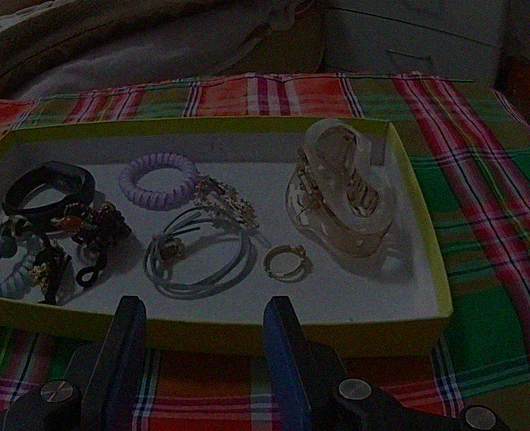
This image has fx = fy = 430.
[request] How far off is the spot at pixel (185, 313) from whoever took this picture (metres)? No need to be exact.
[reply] ~0.20 m
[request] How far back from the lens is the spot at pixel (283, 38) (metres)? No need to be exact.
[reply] ~0.81 m
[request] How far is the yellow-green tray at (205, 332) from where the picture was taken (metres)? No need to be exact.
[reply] ~0.17 m
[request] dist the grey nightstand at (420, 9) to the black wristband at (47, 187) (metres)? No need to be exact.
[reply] ~0.76 m
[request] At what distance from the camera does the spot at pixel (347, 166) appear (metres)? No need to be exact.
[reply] ~0.23 m
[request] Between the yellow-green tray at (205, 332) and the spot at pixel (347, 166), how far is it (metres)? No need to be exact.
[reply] ~0.12 m
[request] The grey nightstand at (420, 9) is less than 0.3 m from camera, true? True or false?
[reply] false
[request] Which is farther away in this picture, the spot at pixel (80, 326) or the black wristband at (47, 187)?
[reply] the black wristband at (47, 187)
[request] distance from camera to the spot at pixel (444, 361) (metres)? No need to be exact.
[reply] ~0.18 m
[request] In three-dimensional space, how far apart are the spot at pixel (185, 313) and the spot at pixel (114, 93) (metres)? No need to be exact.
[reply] ~0.25 m
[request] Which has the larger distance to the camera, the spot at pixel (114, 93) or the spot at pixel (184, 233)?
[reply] the spot at pixel (114, 93)
